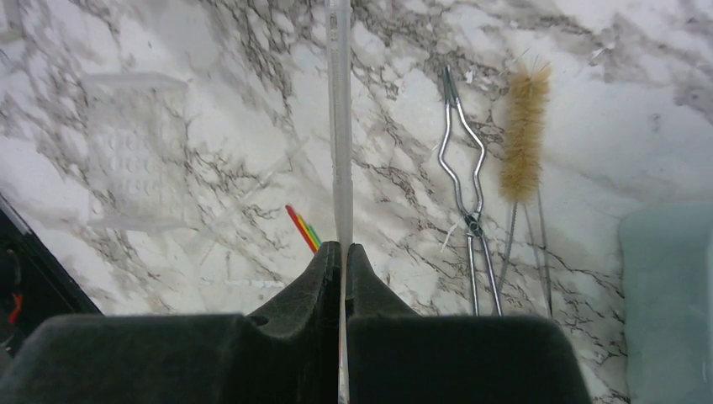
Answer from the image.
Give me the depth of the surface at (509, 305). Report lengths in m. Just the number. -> 0.276
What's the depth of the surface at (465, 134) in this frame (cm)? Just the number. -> 27.5
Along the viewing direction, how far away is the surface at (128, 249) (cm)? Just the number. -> 35.6
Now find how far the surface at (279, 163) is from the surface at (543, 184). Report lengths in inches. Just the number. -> 8.2
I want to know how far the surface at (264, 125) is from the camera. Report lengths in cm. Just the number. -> 31.3
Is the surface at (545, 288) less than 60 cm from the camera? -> yes
